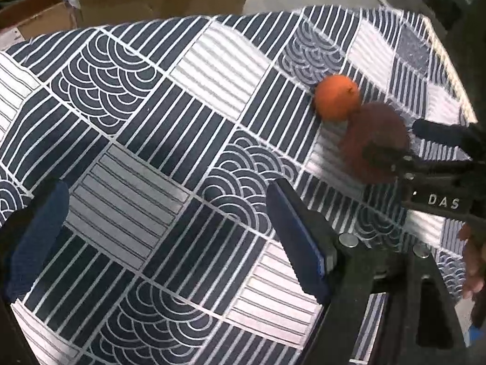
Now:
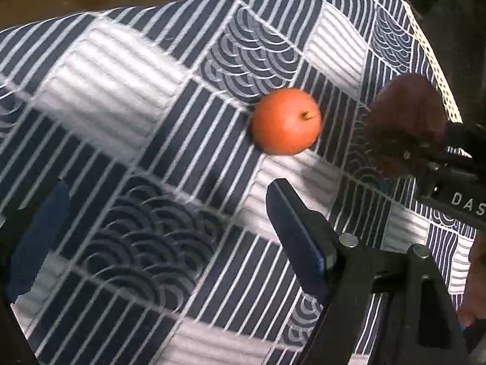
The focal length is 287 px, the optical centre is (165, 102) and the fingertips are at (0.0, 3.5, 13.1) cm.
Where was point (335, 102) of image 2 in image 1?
[370, 92]
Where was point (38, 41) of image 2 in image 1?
[169, 32]
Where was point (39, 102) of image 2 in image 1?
[171, 75]
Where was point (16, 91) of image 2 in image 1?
[154, 66]
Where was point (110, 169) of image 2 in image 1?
[222, 124]
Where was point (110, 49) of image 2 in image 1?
[220, 42]
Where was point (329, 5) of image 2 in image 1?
[364, 20]
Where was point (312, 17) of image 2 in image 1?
[352, 29]
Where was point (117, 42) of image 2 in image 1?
[225, 37]
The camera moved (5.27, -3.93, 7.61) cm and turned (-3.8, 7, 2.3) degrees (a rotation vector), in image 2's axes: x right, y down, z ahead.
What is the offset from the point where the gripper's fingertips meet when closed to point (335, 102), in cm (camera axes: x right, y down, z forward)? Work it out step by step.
Same point in image 1: (370, 92)
Lens distortion: too large to triangulate
Estimated depth ≈ 22.0 cm
Right of the camera ≈ 14.9 cm
Down from the camera ≈ 0.0 cm
From the fingertips = (right, down, depth) - fingertips = (14.9, 0.0, 22.0) - (0.0, 3.5, 13.1) = (14.9, -3.5, 8.9) cm
Between the fingers? no
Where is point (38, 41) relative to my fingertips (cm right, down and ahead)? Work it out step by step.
Same point in image 1: (169, 32)
Lens distortion: too large to triangulate
Estimated depth ≈ 17.3 cm
Right of the camera ≈ -8.4 cm
Down from the camera ≈ -4.0 cm
From the fingertips = (right, down, depth) - fingertips = (-8.4, -4.0, 17.3) - (0.0, 3.5, 13.1) = (-8.4, -7.5, 4.2) cm
Between the fingers? no
